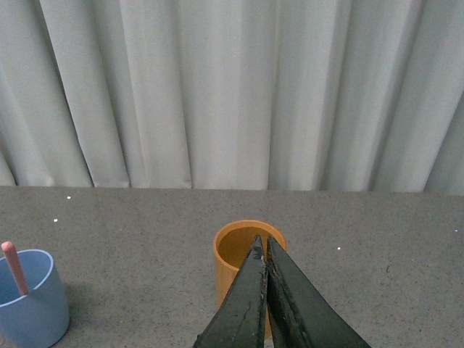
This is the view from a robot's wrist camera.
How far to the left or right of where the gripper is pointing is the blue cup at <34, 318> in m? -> Left: 0.219 meters.
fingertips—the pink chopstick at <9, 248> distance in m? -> 0.239 meters.
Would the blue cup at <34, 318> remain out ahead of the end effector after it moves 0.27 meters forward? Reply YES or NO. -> NO.
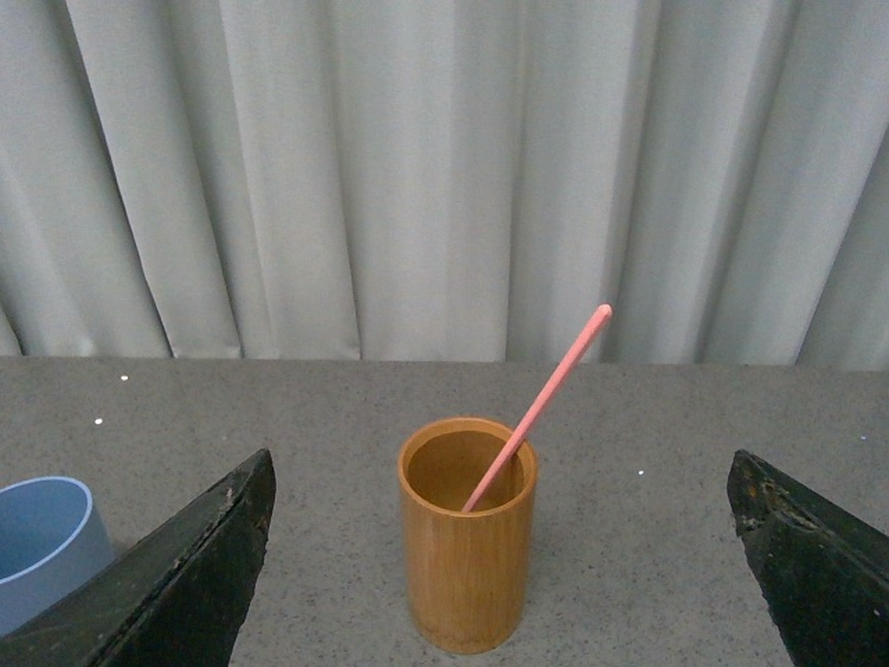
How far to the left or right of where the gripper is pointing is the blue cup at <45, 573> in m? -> Left: 0.220 meters.
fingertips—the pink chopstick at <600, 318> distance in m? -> 0.212 meters.
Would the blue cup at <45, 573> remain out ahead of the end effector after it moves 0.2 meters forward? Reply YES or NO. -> NO.
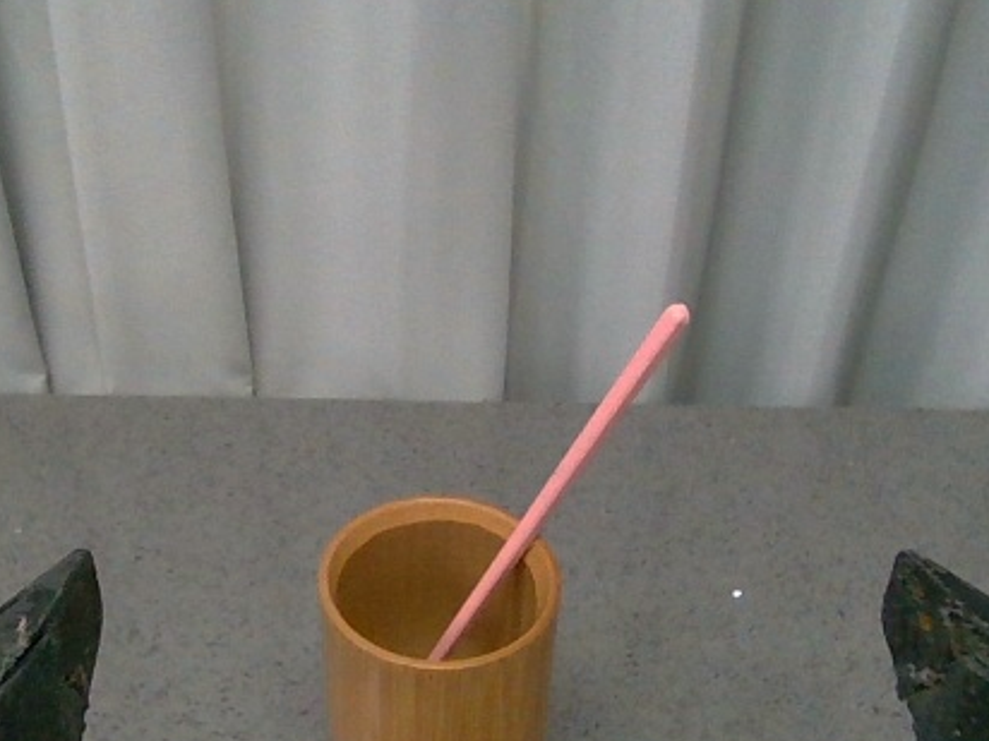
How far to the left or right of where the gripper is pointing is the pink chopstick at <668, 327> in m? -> Right: 0.077 meters.
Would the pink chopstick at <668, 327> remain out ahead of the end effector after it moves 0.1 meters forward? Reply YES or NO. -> YES.
